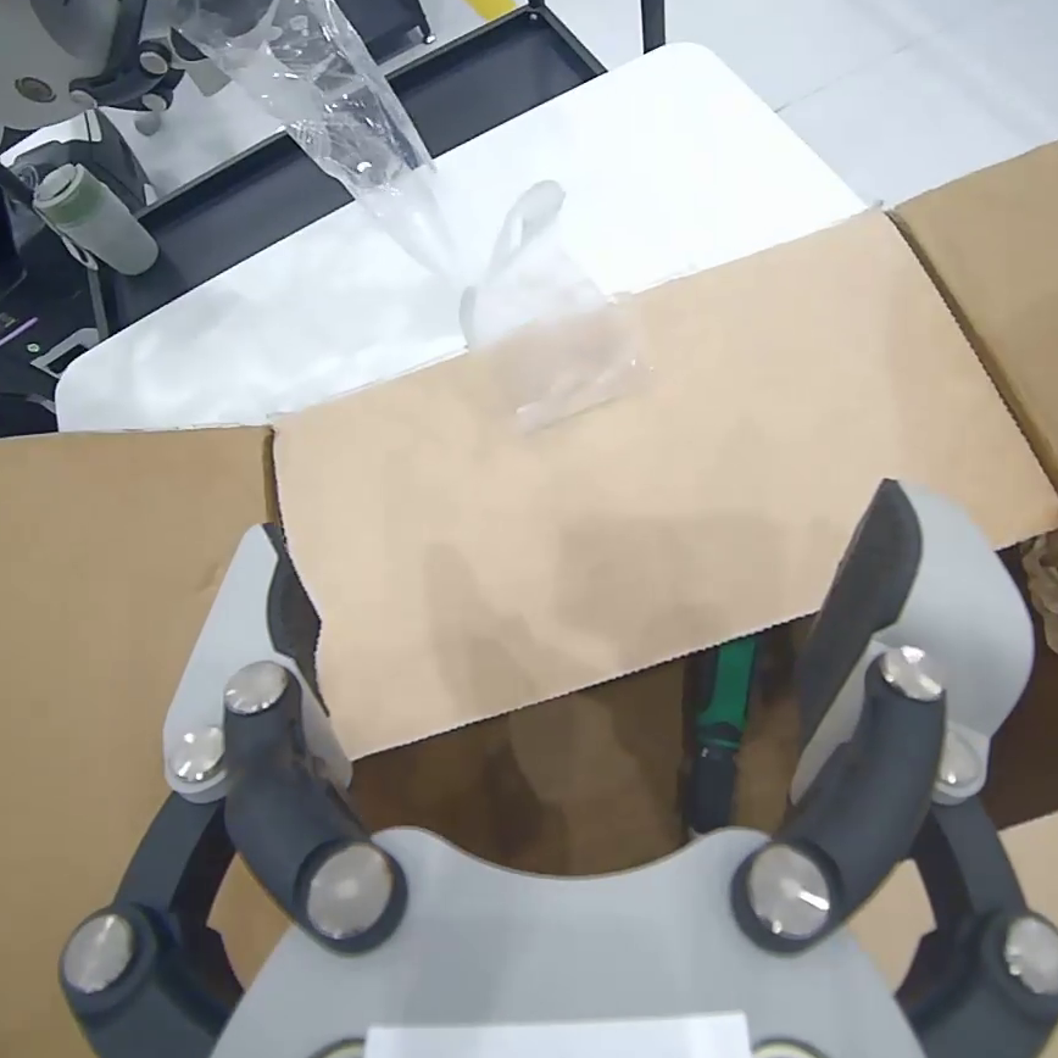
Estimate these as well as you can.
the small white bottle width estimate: 8.0 cm
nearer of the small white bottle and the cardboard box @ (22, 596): the cardboard box
